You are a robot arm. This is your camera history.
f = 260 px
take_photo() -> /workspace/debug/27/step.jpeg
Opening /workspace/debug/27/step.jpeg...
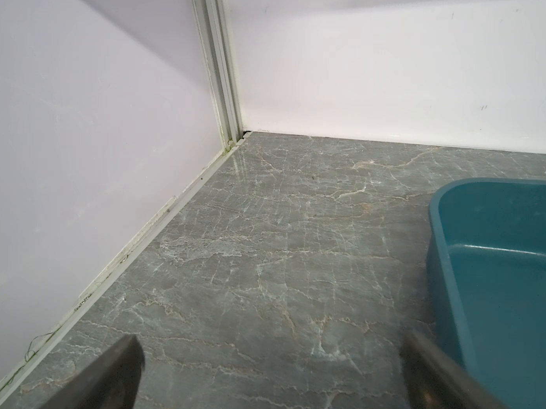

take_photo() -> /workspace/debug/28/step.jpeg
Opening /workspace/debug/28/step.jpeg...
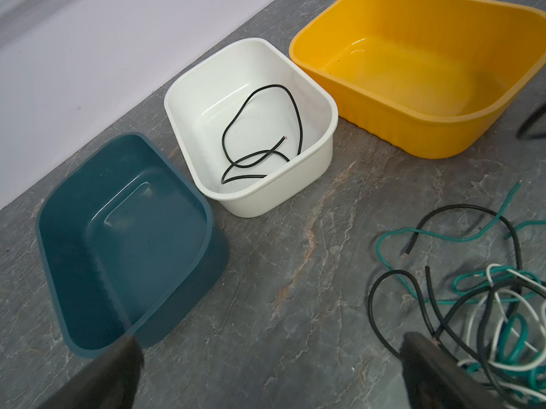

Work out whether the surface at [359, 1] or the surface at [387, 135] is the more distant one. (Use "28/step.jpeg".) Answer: I'd go with the surface at [359, 1].
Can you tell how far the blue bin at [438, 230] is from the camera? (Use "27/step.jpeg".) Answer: It's roughly 17.9 cm from the lens.
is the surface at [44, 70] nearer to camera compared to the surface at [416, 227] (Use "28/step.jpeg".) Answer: no
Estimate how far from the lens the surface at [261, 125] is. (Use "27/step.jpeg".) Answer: The surface at [261, 125] sits about 51.5 cm away.
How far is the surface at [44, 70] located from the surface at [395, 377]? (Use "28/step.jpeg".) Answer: My estimate is 62.6 cm.
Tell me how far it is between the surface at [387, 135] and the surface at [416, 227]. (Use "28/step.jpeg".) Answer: My estimate is 9.8 cm.
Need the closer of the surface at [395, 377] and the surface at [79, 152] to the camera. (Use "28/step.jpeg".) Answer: The surface at [395, 377] is in front.
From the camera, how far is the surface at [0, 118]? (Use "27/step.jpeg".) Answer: Approximately 21.0 cm.
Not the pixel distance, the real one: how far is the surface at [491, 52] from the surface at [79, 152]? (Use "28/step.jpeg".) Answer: Roughly 63.6 cm.
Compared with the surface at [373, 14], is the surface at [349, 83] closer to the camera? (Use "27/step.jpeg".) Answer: no
